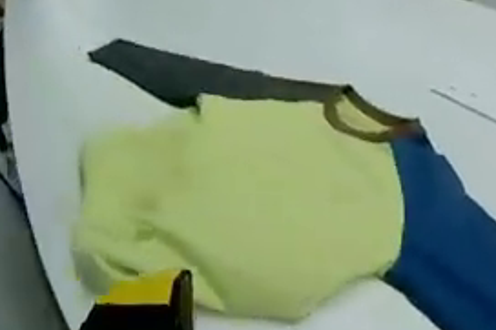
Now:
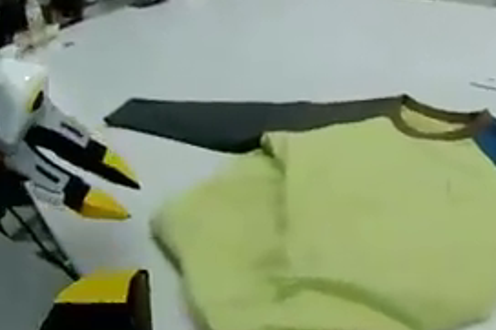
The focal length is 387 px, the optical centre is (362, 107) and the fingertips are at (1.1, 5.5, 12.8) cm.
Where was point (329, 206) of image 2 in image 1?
[213, 172]
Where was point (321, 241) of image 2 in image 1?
[189, 200]
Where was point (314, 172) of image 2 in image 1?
[224, 138]
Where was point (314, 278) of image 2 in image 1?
[167, 230]
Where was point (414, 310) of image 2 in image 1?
[231, 287]
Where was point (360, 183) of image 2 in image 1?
[254, 159]
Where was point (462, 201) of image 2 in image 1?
[344, 203]
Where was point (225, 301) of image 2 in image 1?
[97, 226]
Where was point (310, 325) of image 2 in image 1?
[135, 264]
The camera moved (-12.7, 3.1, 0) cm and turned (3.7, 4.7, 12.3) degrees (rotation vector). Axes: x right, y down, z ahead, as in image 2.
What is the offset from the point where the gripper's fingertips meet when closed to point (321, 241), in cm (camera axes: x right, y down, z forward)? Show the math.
Same point in image 1: (189, 200)
Lens distortion: too large to triangulate
Estimated depth ≈ 30.3 cm
Right of the camera ≈ -3.3 cm
Down from the camera ≈ 11.0 cm
From the fingertips = (right, down, depth) - fingertips = (-3.3, 11.0, 30.3) - (1.1, 5.5, 12.8) = (-4.4, 5.5, 17.5) cm
Between the fingers? no
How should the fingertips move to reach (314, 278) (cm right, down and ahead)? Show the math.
Same point in image 1: (167, 230)
Lens distortion: too large to triangulate
Estimated depth ≈ 26.1 cm
Right of the camera ≈ -3.5 cm
Down from the camera ≈ 12.4 cm
From the fingertips = (right, down, depth) - fingertips = (-3.5, 12.4, 26.1) - (1.1, 5.5, 12.8) = (-4.6, 6.9, 13.3) cm
Between the fingers? no
